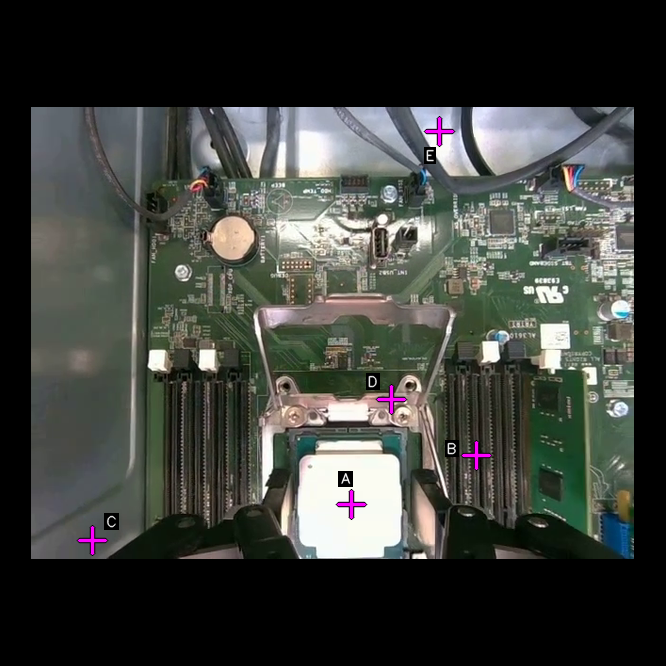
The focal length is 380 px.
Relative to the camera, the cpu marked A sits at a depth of 15.4 cm.
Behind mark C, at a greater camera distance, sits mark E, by 5.4 cm.
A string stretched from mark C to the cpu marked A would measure 9.7 cm.
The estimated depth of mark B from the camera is 16.3 cm.
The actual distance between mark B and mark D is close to 4.4 cm.
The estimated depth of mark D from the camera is 16.3 cm.
